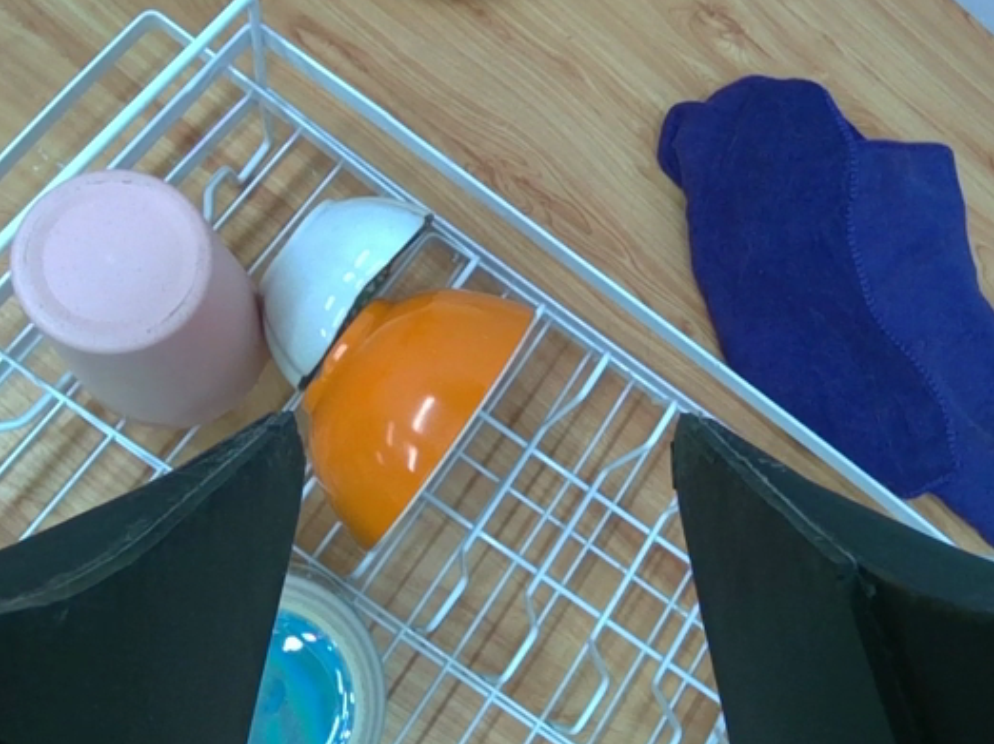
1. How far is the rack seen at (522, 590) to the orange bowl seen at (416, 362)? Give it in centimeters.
About 19.0 centimeters
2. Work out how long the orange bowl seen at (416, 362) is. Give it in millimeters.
About 93 millimeters
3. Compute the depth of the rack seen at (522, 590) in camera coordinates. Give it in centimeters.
About 43.1 centimeters
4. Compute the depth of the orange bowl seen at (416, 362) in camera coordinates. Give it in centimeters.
About 29.5 centimeters
